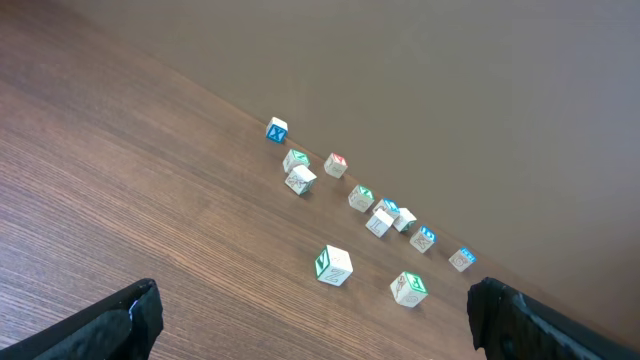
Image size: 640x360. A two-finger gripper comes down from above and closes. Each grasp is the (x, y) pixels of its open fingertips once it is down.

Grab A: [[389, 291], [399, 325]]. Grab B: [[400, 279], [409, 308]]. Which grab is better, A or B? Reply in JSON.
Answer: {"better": "B", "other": "misses"}

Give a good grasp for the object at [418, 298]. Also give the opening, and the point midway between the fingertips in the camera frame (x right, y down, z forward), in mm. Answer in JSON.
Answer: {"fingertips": [[385, 269], [426, 318]], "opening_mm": 77, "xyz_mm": [109, 147, 424]}

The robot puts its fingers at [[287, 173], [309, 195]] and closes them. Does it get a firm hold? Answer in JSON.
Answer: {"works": true}

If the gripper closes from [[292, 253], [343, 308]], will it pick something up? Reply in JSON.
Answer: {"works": false, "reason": "slips"}

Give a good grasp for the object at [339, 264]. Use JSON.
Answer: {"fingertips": [[299, 257], [356, 282]]}

